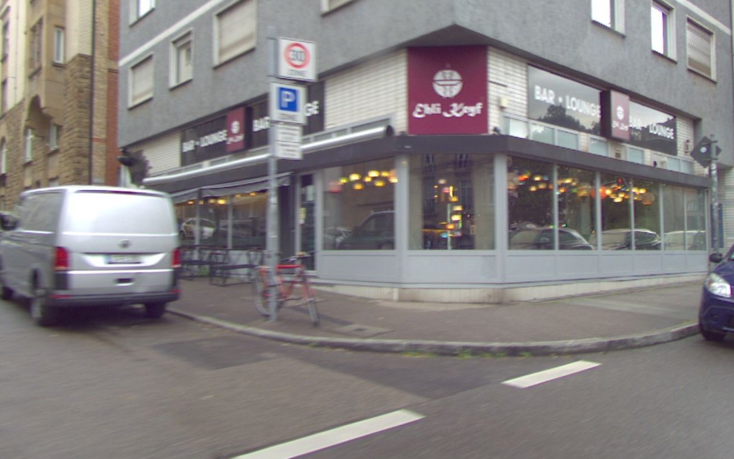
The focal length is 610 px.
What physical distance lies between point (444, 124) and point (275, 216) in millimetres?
4628

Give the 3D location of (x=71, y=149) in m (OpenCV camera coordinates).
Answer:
(-12.17, -3.18, 24.62)

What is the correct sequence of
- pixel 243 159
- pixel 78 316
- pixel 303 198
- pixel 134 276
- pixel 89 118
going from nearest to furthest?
pixel 134 276 → pixel 78 316 → pixel 303 198 → pixel 243 159 → pixel 89 118

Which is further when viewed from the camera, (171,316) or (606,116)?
(606,116)

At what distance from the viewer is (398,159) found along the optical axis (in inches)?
408

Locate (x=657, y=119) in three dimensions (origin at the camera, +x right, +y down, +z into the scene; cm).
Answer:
(708, -258, 1490)

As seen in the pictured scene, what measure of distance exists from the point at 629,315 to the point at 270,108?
599 centimetres

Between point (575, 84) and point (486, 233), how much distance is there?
4278 millimetres

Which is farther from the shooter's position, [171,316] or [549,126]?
[549,126]

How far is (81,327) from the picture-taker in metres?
8.40

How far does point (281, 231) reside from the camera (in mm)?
13526

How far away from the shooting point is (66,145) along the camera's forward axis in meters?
25.2

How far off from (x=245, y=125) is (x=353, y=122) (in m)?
4.08

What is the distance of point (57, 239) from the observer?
8.02 meters

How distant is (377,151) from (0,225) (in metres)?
6.72

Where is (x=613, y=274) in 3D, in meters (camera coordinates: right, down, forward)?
(5.09, 0.89, 12.66)

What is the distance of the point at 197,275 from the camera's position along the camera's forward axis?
14697 millimetres

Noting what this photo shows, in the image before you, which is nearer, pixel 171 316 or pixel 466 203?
pixel 171 316

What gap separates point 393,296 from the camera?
10.4 metres

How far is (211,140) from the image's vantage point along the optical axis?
16.0 meters

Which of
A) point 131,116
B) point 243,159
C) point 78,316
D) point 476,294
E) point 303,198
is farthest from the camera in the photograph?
point 131,116

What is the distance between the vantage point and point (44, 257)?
8.24 m

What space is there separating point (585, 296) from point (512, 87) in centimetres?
385
